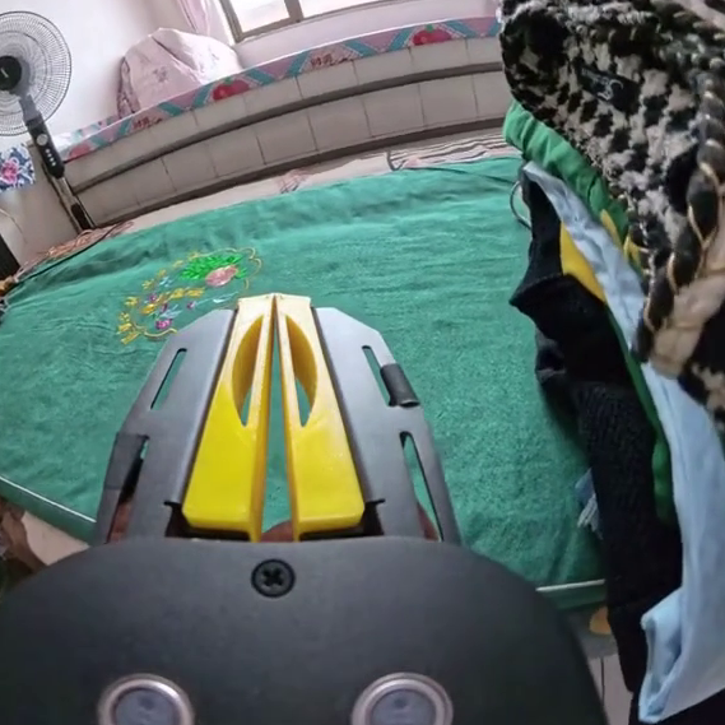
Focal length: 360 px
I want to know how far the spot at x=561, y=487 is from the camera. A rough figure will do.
I'd say 29 centimetres.

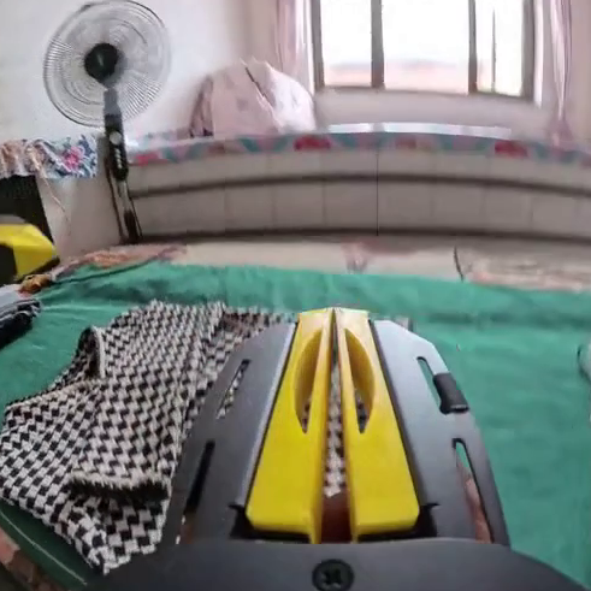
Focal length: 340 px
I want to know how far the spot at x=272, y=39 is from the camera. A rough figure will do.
I'd say 310 centimetres.

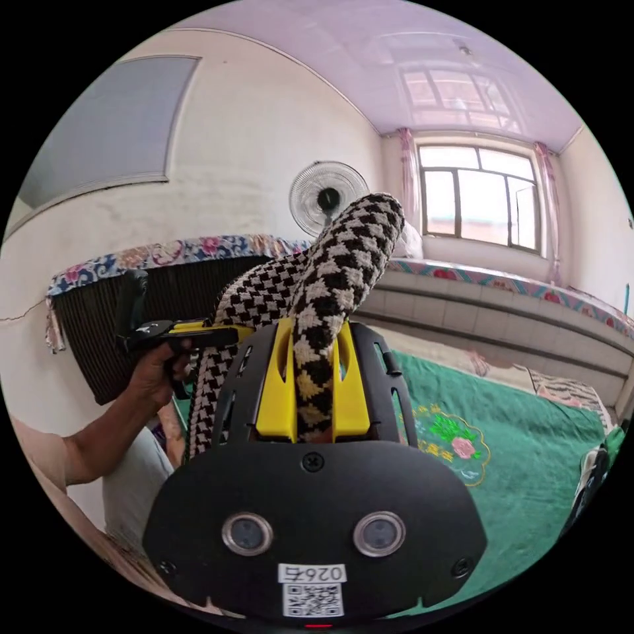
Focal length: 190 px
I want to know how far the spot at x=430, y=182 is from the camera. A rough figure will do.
I'd say 262 centimetres.

